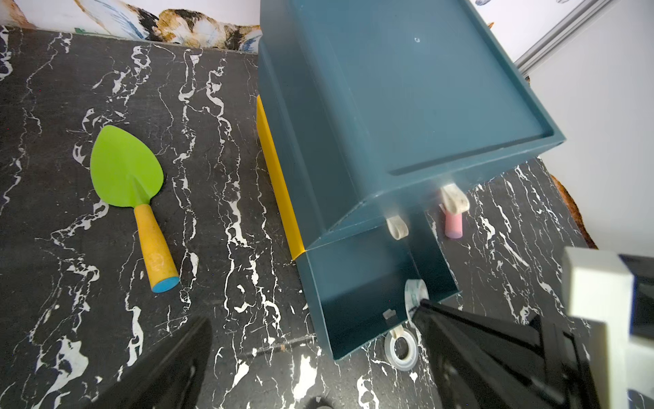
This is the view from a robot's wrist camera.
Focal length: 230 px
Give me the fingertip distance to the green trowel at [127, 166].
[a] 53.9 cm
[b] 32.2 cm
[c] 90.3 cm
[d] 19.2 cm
[b] 32.2 cm
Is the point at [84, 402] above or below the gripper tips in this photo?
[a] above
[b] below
[b] below
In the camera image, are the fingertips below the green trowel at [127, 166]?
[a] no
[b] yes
[b] yes
